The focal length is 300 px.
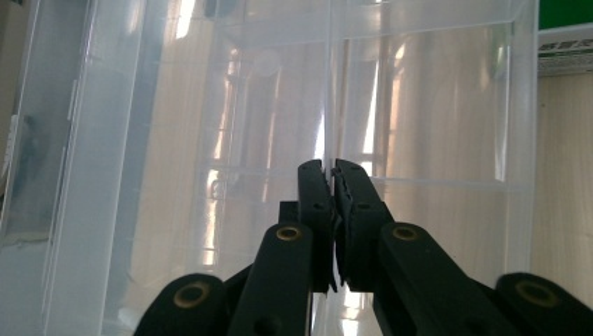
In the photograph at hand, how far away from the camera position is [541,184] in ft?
0.763

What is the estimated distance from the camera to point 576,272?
0.220 metres

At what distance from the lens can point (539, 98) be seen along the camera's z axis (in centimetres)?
23.7

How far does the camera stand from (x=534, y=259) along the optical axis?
0.233 m

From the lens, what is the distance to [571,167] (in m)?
0.225

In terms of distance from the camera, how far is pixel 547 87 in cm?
23.5

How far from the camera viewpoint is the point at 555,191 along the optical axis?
0.749ft

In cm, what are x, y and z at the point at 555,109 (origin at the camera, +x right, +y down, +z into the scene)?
(19.9, -4.4, 23.1)

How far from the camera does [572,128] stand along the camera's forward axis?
0.225 metres

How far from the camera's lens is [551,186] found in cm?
23.0

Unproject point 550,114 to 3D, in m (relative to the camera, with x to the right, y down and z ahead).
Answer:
(0.196, -0.041, 0.233)
